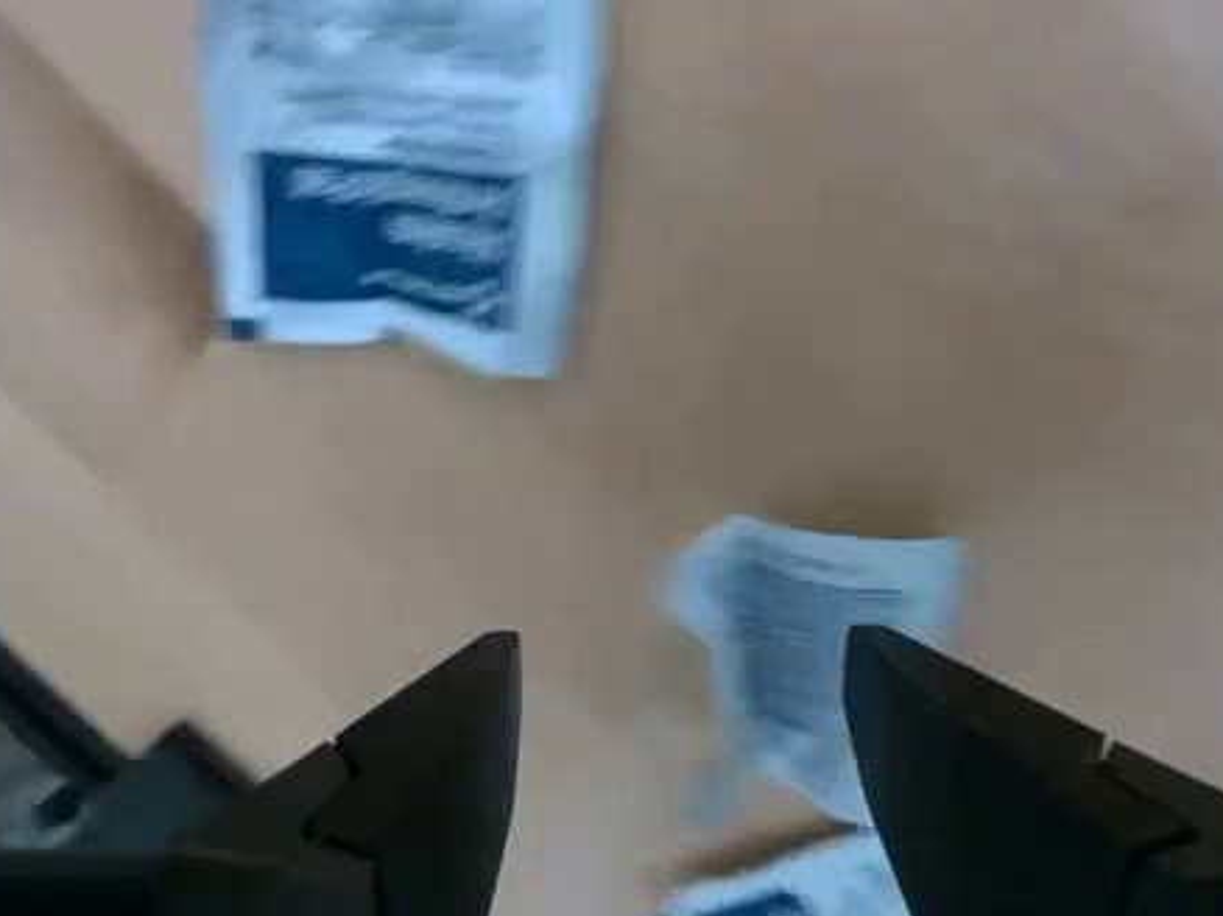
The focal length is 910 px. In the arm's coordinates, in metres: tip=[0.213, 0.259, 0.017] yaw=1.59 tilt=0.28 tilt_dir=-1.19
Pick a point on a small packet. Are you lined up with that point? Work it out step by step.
Small packet: at (813, 640)
Where the gripper would land: (703, 585)
Error right in the picture ≈ 0.016 m
Error up in the picture ≈ -0.004 m
Picture right, in the arm's axes = (cos(yaw), sin(yaw)) = (cos(1.59), sin(1.59)) = (-0.019, 1.000)
Picture up, in the arm's axes = (-sin(yaw), cos(yaw)) = (-1.000, -0.019)
Move = error right × picture right + error up × picture up = 0.016 × (-0.019, 1.000) + (-0.004) × (-1.000, -0.019) = (0.004, 0.016) m
New position = tip + move = (0.213, 0.259) + (0.004, 0.016) = (0.217, 0.275) m
Length of the move = √(0.004² + 0.016²) = 0.016 m
Lined up (within 0.02 m)? 0.016 < 0.02, so yes
